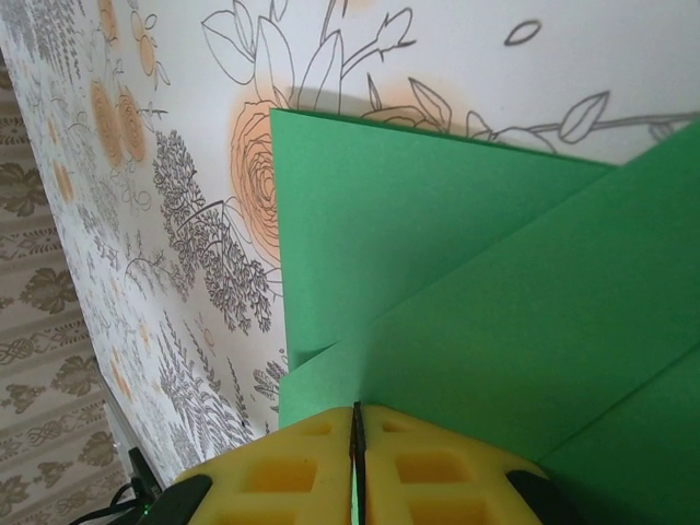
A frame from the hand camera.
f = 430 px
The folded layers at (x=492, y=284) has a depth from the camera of 6.2 cm.
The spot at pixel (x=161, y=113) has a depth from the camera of 14.2 cm.
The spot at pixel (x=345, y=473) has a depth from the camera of 6.3 cm.
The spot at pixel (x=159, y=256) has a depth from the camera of 19.2 cm.
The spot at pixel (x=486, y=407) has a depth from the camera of 6.9 cm.
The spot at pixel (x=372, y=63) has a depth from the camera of 6.7 cm.
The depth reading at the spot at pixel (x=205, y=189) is 13.2 cm.
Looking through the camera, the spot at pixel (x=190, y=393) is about 22.0 cm away.
